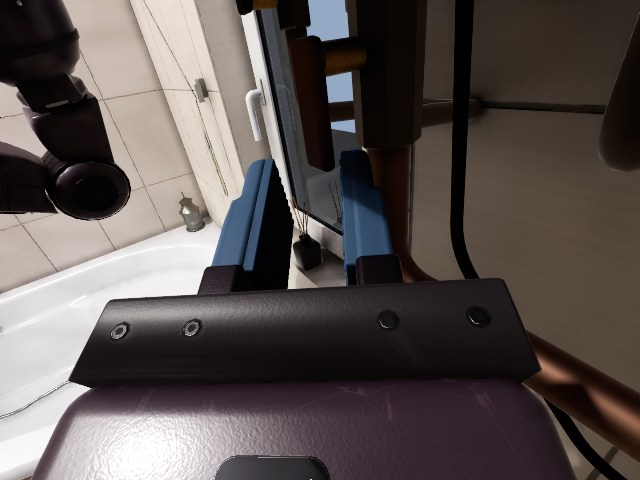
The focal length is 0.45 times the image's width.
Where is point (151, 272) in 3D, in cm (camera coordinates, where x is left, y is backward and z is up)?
(88.2, -157.1, -17.0)

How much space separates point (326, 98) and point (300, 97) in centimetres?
1.2

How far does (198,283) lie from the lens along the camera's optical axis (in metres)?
1.443

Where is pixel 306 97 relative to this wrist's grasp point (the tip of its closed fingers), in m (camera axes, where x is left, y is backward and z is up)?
(0.003, 0.013, 0.034)

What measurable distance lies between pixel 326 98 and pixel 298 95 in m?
0.013

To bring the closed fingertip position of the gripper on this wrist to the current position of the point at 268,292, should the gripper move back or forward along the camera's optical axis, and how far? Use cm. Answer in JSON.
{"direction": "back", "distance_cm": 5.9}

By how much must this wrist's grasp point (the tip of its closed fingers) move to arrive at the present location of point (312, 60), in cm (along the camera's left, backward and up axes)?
(0.0, 2.3, 4.3)

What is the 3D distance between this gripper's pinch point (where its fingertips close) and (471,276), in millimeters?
128

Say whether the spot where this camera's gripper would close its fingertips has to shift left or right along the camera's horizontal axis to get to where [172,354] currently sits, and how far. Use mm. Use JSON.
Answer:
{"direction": "left", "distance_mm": 29}

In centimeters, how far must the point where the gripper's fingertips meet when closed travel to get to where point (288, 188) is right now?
79.5

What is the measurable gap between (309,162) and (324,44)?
4.5 centimetres

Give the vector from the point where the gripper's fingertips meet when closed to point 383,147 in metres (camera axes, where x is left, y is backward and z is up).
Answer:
(-0.032, -0.010, 0.022)

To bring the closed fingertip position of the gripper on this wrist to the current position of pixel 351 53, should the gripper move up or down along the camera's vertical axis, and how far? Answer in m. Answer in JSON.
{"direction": "up", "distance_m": 0.051}

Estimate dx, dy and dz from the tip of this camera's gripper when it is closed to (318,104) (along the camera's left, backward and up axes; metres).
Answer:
(-0.002, 0.015, 0.030)

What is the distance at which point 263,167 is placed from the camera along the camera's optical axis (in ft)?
0.371

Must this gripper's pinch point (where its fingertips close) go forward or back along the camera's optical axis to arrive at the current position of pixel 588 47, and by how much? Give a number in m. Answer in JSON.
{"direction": "forward", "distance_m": 0.064}

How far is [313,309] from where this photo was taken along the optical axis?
0.217ft

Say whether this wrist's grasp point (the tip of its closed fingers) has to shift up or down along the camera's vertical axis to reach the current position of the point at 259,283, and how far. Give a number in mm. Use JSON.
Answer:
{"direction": "down", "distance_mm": 34}

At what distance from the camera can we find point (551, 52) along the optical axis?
21.0 cm

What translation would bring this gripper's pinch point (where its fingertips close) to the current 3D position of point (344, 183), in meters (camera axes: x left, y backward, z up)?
(-0.011, 0.028, -0.002)
